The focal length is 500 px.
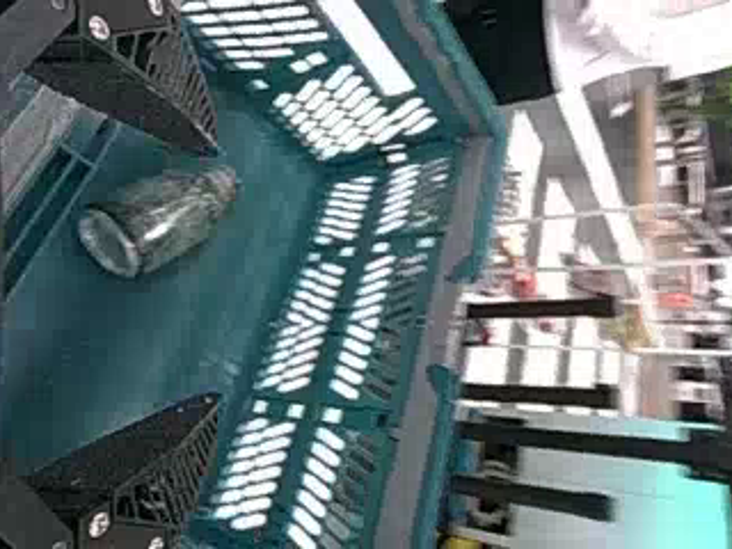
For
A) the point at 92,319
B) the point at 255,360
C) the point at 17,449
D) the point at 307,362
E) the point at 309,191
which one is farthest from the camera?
the point at 309,191

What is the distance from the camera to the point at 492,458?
83.80 inches

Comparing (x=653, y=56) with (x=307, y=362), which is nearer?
(x=307, y=362)

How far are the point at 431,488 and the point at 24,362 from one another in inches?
12.22

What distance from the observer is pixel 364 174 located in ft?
1.92

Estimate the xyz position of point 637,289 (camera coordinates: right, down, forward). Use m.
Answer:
(1.045, 0.058, 1.815)

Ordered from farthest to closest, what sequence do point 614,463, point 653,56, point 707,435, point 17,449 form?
point 614,463
point 653,56
point 707,435
point 17,449

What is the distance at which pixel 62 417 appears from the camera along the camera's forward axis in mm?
405

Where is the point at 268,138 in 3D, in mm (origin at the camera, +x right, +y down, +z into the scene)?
(-109, -154, 576)

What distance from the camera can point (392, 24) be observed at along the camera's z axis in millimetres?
413

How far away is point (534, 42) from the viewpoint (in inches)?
49.79

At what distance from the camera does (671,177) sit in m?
6.63

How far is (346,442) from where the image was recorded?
1.362 ft

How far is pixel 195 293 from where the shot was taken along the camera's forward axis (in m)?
0.50

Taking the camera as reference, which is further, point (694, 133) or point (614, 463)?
point (694, 133)

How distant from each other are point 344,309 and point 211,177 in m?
0.17

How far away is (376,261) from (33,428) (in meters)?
0.30

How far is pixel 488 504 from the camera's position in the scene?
6.512ft

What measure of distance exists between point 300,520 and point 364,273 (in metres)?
0.23

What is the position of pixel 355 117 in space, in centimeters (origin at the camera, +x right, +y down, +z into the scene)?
(-1.0, -16.6, 53.0)

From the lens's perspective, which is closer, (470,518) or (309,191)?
(309,191)

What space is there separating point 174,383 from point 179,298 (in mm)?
78

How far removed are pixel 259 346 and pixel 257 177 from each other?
185 millimetres
